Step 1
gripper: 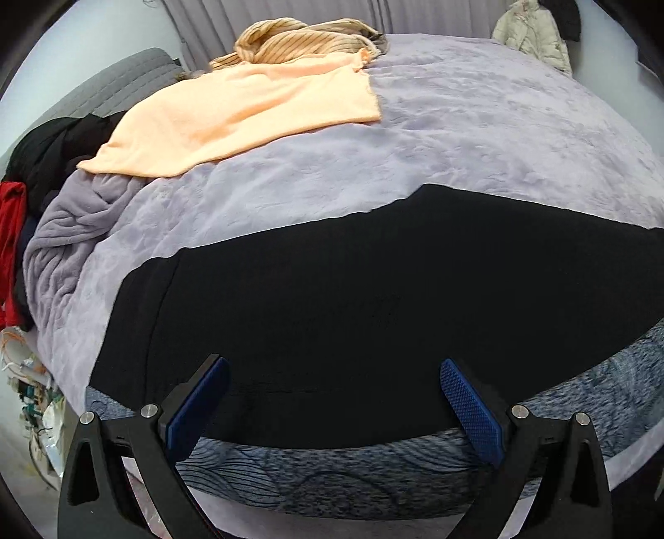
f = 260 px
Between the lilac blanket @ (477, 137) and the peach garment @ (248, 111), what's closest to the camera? The lilac blanket.
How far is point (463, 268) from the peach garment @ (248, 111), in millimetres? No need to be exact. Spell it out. Four hundred seventy millimetres.
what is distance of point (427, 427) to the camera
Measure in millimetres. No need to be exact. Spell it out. Ninety-seven millimetres.
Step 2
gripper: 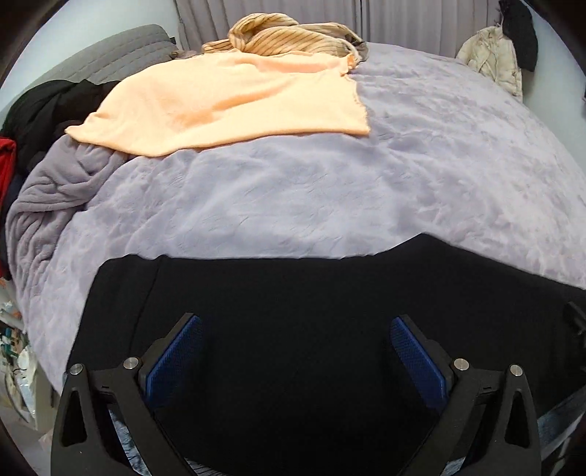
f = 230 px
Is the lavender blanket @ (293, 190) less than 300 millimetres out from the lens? Yes.
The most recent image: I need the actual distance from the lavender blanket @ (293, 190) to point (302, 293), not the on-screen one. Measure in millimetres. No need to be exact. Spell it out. One hundred thirty millimetres.
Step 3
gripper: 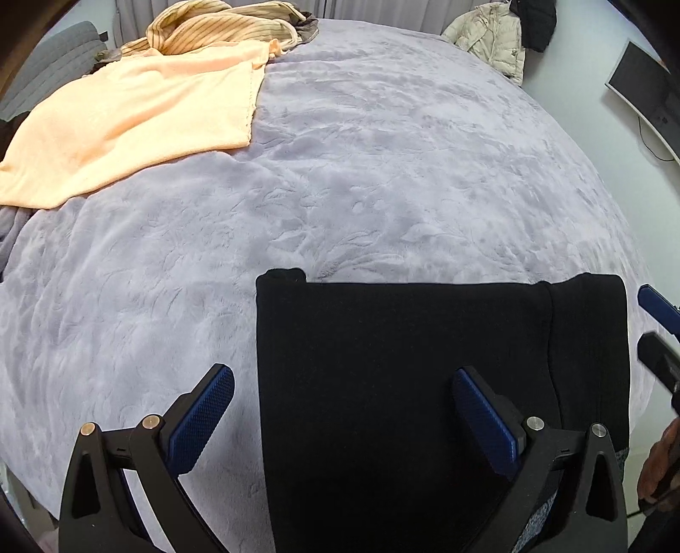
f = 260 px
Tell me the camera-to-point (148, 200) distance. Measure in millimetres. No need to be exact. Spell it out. Two hundred sixteen millimetres.
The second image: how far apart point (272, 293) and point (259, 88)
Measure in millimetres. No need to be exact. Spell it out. Four hundred twenty-seven millimetres.
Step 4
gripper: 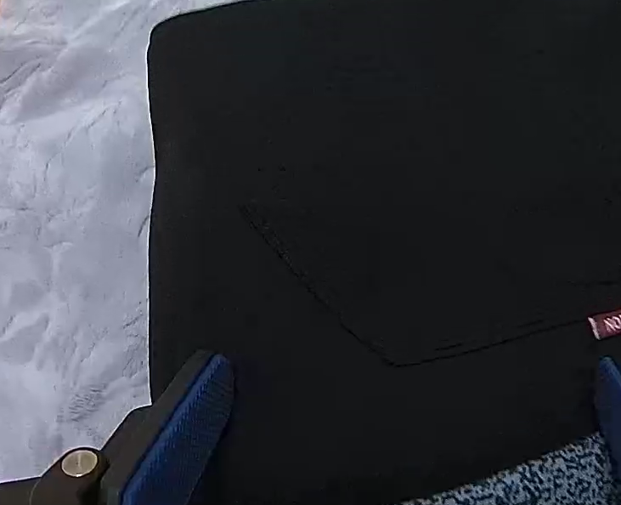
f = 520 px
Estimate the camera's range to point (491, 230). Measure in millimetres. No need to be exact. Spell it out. One hundred twenty-nine millimetres.
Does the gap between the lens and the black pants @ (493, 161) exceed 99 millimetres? Yes.
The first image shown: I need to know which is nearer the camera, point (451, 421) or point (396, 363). Point (451, 421).
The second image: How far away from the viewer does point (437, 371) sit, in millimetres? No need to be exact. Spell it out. Sixty millimetres.
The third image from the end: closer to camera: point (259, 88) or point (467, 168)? Point (467, 168).
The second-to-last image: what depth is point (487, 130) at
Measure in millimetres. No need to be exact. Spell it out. Three hundred thirty-six millimetres.
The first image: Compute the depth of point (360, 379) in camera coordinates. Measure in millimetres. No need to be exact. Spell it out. One hundred nineteen millimetres.
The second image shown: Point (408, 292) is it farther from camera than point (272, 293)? No.
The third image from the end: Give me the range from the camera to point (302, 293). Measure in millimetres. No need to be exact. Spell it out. One hundred forty-one millimetres.
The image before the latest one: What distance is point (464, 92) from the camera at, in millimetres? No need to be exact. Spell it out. Three hundred ninety-seven millimetres.
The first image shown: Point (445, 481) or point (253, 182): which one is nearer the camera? Point (445, 481).
